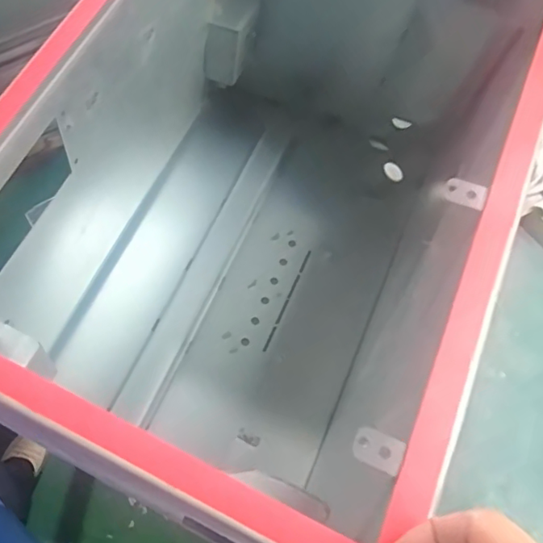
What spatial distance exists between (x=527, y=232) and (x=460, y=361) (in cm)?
48.7

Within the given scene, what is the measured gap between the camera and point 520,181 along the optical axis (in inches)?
13.32

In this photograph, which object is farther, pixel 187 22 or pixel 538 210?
pixel 538 210

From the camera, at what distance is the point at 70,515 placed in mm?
1095

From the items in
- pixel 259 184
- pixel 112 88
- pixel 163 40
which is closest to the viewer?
pixel 112 88

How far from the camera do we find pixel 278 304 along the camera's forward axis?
2.049 ft

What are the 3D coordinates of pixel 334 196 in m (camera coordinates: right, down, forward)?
(0.069, -0.090, 0.700)

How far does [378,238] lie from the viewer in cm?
68.1

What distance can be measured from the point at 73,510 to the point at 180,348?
0.764m

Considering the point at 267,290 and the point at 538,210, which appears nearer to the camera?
the point at 267,290

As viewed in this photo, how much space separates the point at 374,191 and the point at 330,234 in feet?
0.291

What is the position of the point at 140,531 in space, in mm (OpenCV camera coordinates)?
(-287, 569, 1122)

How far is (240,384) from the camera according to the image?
1.866 feet

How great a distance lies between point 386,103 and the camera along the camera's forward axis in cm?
71.0

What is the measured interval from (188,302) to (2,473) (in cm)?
79.5

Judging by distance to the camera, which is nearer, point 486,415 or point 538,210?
point 486,415

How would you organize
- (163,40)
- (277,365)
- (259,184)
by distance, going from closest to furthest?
(163,40)
(277,365)
(259,184)

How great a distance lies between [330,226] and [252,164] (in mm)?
121

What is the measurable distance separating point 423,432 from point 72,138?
321 mm

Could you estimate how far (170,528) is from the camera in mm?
1139

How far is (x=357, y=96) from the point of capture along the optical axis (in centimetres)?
72.2

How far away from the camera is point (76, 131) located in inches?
16.12

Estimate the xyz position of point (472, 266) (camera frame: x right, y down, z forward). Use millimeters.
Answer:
(98, -1, 308)
